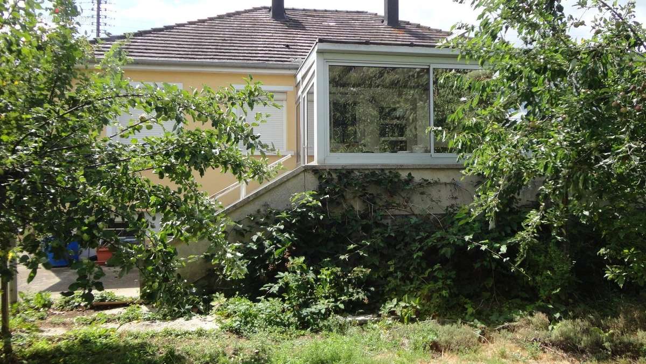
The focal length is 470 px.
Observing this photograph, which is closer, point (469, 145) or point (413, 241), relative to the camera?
point (469, 145)

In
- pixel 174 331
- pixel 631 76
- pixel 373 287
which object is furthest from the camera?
pixel 373 287

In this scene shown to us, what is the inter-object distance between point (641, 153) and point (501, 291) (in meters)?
2.98

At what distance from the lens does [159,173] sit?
448cm

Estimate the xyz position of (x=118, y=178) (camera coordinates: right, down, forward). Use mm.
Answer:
(-1786, -28, 4141)

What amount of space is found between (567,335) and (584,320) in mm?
537

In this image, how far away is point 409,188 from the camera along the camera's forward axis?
7.63 m

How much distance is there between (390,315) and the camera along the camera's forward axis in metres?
5.92

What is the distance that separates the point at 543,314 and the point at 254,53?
925cm

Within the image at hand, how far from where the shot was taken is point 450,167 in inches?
312

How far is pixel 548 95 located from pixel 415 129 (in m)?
3.84

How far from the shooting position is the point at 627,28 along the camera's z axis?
4.30 meters

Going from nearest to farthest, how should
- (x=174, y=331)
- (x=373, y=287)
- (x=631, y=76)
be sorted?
1. (x=631, y=76)
2. (x=174, y=331)
3. (x=373, y=287)

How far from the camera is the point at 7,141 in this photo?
3.68 meters

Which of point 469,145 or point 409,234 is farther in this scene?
point 409,234

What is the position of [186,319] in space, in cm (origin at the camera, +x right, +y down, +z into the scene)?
(-159, 160, 550)

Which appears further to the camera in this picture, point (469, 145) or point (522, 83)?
point (469, 145)

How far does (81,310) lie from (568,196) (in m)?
6.42

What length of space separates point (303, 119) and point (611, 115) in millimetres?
6828

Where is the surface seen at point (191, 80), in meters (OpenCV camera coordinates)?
(-3.16, -2.44, 11.41)

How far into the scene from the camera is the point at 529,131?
476 cm

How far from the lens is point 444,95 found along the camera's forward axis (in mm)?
8539

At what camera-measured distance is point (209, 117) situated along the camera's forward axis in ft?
14.5
